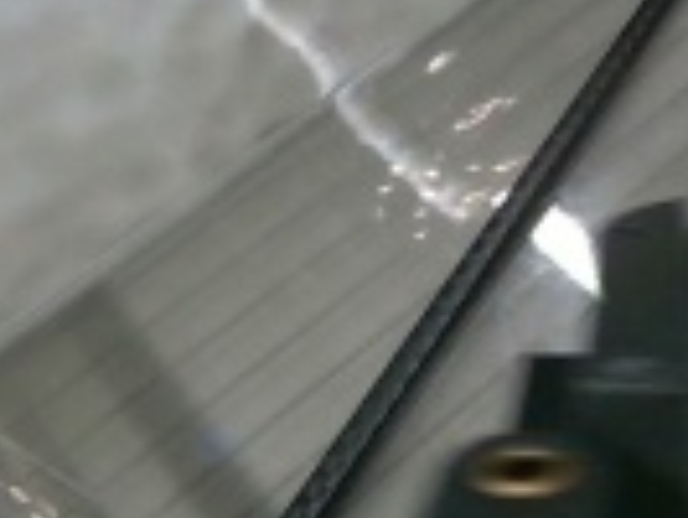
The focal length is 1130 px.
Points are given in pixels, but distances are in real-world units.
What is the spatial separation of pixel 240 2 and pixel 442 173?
0.048 m

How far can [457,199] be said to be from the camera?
216mm

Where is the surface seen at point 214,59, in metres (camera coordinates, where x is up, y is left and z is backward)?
(0.036, 0.022, -0.211)

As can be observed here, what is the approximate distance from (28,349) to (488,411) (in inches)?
3.41

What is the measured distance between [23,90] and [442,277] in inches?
2.95

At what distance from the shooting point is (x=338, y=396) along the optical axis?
0.669 feet

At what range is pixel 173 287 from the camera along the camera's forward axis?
22.4cm

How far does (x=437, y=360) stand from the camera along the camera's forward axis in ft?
0.662

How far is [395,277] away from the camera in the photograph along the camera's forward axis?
0.695ft

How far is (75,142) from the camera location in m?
0.206

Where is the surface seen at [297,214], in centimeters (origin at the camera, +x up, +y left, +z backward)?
(0.9, 0.8, -22.4)

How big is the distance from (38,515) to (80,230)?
0.049 m

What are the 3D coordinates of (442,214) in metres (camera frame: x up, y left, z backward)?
(0.008, -0.019, -0.215)

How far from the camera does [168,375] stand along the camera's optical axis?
0.706 ft

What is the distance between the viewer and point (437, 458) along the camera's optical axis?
19.3 cm

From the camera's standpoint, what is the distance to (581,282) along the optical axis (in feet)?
0.656
